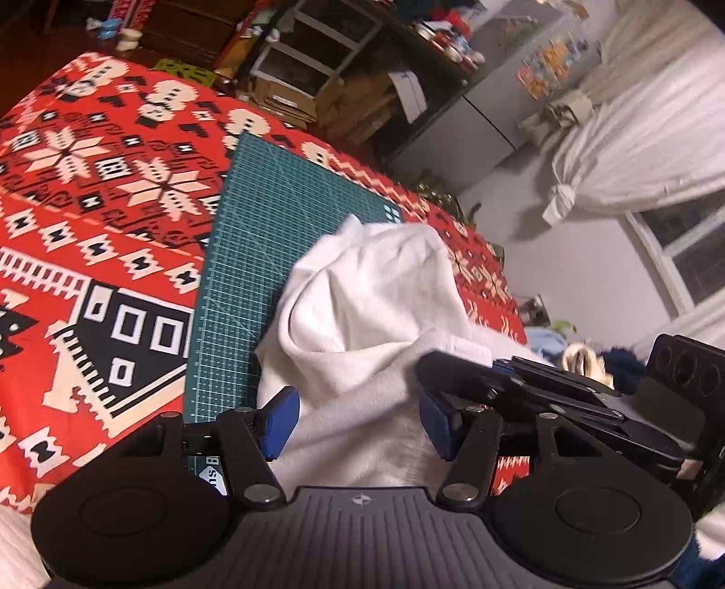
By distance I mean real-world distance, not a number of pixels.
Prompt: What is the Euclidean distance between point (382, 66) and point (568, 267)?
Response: Approximately 130.0 centimeters

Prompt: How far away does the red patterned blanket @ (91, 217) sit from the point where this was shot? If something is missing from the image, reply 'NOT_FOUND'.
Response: Approximately 21.2 centimeters

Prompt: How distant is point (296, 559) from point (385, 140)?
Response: Approximately 188.3 centimeters

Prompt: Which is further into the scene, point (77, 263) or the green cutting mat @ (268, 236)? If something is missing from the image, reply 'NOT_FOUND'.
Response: The green cutting mat @ (268, 236)

